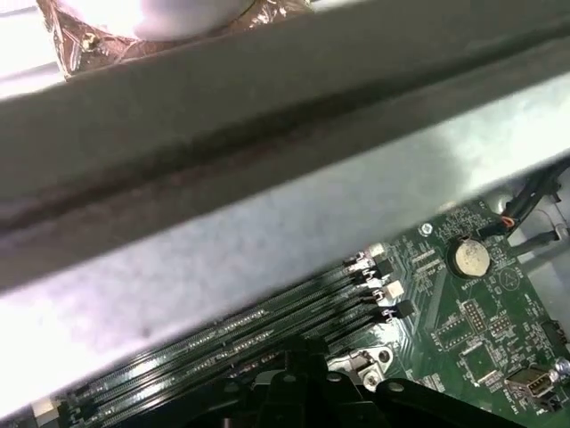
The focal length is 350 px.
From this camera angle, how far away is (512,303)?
19.1 cm

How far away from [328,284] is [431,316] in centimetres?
5.8

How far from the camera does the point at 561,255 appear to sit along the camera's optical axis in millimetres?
218

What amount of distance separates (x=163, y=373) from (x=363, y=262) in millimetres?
105

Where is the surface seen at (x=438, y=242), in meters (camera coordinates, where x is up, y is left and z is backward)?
(-0.013, -0.084, -0.192)

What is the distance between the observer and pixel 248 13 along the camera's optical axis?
22.1 cm

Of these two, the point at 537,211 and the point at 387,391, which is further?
the point at 537,211

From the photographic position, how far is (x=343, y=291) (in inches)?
6.88

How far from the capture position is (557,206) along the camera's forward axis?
22.8cm

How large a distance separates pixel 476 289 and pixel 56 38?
275mm

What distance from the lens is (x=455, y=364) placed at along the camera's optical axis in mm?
178

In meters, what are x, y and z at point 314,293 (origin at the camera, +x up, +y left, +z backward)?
(-0.037, -0.015, -0.173)

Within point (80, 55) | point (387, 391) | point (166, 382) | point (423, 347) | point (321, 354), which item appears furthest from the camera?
point (80, 55)

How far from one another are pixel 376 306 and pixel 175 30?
0.191 meters

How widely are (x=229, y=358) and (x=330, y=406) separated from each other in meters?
0.078

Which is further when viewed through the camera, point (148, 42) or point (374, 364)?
point (148, 42)

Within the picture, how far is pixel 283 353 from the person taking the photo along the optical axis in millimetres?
165

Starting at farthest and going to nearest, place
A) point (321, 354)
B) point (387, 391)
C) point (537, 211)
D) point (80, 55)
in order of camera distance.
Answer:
point (537, 211)
point (80, 55)
point (321, 354)
point (387, 391)

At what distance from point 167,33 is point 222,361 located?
184 mm

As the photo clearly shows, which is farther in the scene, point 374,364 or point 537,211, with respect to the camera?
point 537,211

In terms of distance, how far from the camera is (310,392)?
11.6 centimetres

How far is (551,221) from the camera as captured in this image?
224mm

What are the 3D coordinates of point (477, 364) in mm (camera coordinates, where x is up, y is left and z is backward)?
(-75, -99, -180)
